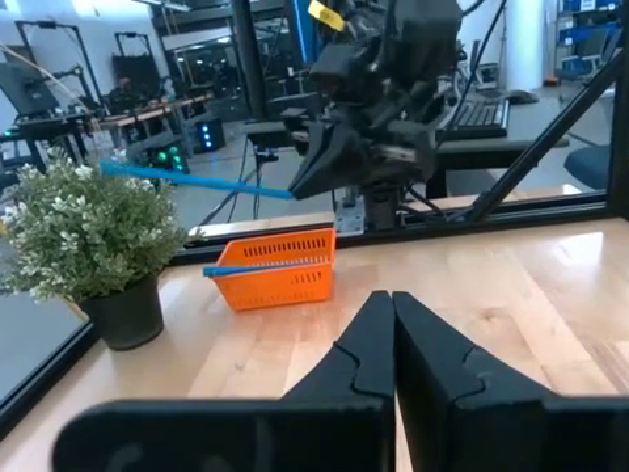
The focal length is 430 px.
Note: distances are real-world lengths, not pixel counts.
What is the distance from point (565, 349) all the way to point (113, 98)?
5.038 meters

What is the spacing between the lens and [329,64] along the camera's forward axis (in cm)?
39.7

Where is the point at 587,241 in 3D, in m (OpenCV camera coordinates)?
(0.377, 0.008, 0.549)

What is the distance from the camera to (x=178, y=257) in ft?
2.368

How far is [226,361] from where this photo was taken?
460 millimetres

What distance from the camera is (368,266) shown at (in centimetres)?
60.0

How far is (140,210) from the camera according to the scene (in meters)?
0.457

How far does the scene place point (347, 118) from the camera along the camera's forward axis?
40.2cm

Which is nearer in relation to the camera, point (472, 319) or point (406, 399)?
point (406, 399)

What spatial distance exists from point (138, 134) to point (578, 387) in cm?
500.9

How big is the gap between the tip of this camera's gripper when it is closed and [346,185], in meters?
0.313

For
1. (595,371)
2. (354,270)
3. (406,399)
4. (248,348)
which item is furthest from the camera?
(354,270)

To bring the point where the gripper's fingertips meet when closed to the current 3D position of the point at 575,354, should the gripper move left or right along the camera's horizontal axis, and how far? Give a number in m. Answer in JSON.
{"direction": "right", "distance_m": 0.219}

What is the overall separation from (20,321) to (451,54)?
2959 millimetres

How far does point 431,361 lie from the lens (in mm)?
68

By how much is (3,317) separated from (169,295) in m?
2.701

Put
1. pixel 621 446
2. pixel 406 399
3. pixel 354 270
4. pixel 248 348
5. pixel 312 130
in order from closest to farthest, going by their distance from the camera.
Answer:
1. pixel 621 446
2. pixel 406 399
3. pixel 312 130
4. pixel 248 348
5. pixel 354 270

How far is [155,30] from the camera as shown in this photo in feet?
15.424

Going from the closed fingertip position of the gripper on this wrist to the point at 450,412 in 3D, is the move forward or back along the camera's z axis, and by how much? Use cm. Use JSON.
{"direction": "back", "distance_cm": 5.0}

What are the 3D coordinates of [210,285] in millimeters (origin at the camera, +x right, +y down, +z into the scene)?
(-151, 72, 639)

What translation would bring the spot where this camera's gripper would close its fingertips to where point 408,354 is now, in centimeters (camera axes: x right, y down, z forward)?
(-0.3, 0.3, -2.8)

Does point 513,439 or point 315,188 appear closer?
point 513,439

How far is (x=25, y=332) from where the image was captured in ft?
8.171

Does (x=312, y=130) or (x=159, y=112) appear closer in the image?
(x=312, y=130)

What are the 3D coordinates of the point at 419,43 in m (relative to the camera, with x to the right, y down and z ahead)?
(0.100, -0.181, 0.392)

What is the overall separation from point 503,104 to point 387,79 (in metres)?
0.898

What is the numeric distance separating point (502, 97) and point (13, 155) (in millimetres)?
4476
